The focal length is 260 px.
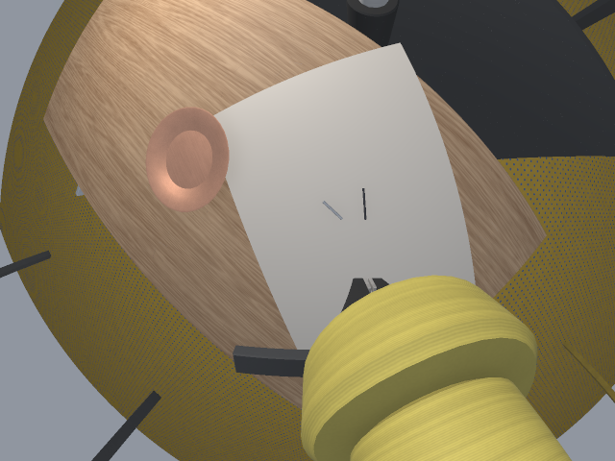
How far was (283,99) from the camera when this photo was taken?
0.378 m

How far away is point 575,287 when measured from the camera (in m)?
1.153

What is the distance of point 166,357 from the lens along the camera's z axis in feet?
6.103

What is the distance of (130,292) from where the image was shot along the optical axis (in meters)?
1.766

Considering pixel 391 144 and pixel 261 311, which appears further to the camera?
pixel 261 311

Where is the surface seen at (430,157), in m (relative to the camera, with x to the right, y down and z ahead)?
(0.191, -0.115, 0.361)

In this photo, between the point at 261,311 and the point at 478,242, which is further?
the point at 261,311

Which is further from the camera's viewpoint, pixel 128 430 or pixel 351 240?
pixel 128 430

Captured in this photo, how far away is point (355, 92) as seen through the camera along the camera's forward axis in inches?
14.12

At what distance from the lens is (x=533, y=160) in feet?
3.542

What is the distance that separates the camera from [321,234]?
1.366 ft

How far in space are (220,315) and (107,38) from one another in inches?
30.40

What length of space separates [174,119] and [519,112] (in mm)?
800

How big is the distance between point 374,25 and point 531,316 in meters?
1.984

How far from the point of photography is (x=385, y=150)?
0.371 metres

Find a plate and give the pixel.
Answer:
(187,158)

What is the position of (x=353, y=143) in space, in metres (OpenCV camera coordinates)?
(0.070, -0.133, 0.377)

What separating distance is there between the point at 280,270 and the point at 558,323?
88.10 inches
